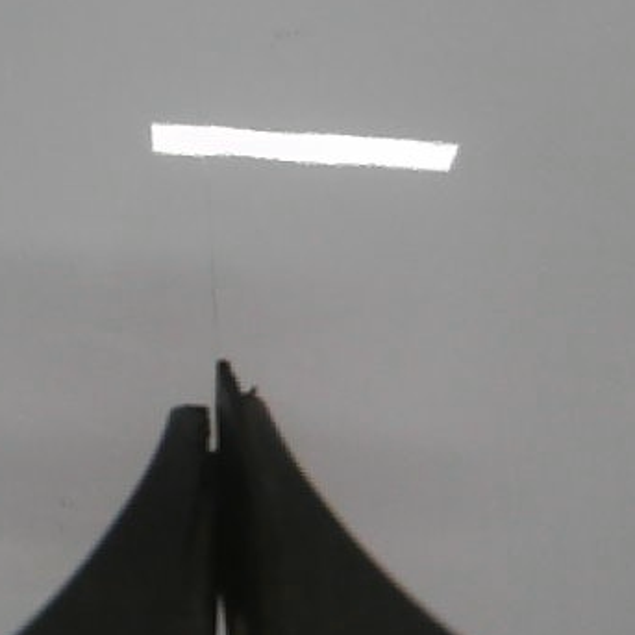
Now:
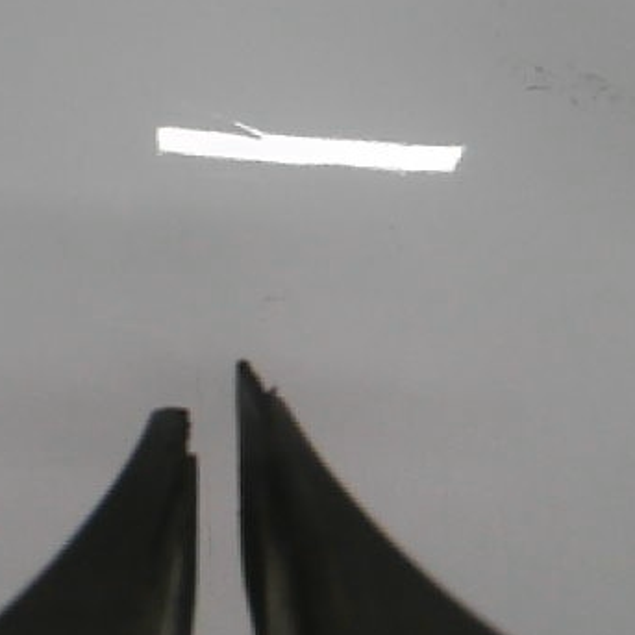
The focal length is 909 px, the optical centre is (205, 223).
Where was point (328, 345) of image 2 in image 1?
[346, 82]
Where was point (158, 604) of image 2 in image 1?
on the gripper
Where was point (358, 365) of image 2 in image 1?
[379, 105]
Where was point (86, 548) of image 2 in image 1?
on the gripper
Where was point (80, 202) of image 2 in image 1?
out of view
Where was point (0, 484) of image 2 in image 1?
out of view
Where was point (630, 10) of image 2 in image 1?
out of view
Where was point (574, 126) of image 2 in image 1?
out of view
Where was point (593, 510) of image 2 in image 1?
out of view
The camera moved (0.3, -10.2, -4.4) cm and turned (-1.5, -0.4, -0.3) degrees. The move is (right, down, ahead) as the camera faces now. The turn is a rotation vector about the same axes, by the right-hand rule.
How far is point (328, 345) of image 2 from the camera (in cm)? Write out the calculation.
Same point in image 1: (346, 82)
Lens distortion: small
Corrected for the turn = (346, 82) rotated by (1.5, 0.4, 0.3) degrees = (354, 58)
Shift in y = 58 - 345 = -287 px
Pixels from centre = 58 - 223 = -165 px
Depth = (focal length * move down - pixels from centre * move ahead) / shift = (909 * (-10.2) - (-165) * (-4.4)) / (-287) = (-9271.8 - 726) / (-287) = -9997.8 / (-287) = 34.8 cm
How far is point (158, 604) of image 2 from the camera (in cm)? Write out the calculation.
Same point in image 1: it moves with the camera, so can't triangulate
Estimated depth ~ 10.4 cm
